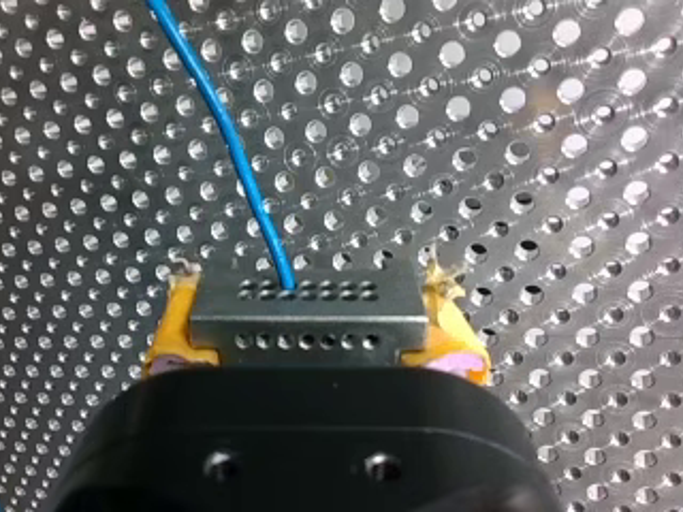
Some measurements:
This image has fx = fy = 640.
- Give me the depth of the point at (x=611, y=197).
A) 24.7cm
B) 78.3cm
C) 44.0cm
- A
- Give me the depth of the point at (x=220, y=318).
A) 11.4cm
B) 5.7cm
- A
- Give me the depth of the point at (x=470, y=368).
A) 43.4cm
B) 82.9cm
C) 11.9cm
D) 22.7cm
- C
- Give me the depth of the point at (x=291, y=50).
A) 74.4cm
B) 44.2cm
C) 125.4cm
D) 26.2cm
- D
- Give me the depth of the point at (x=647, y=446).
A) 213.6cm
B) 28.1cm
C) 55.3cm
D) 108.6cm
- B
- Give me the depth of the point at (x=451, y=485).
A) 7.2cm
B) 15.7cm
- A
